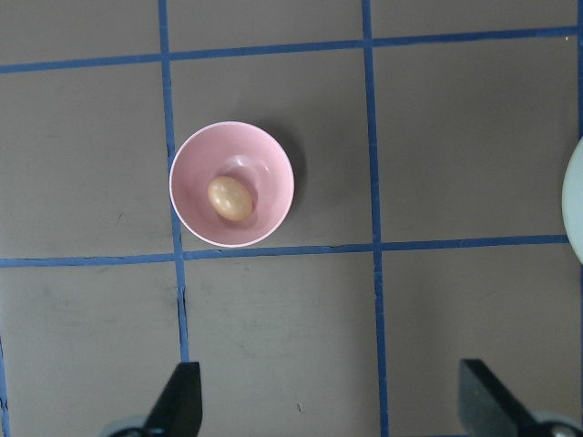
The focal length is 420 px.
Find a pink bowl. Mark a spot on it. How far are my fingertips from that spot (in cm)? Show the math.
Where the fingertips would meet: at (326, 371), depth ≈ 16.0 cm
Pink bowl: at (233, 149), depth ≈ 48.7 cm
Forward = object depth - fingertip depth = 48.7 - 16.0 = 32.7 cm
Right of the fingertips ≈ -8.3 cm
Down from the fingertips ≈ -13.7 cm
Distance = sqrt(forward^2 + right^2 + down^2) = sqrt(32.7^2 + (-8.3)^2 + (-13.7)^2) = 36.4 cm
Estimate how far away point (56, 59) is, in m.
0.510
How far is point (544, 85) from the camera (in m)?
0.482
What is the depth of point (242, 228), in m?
0.489
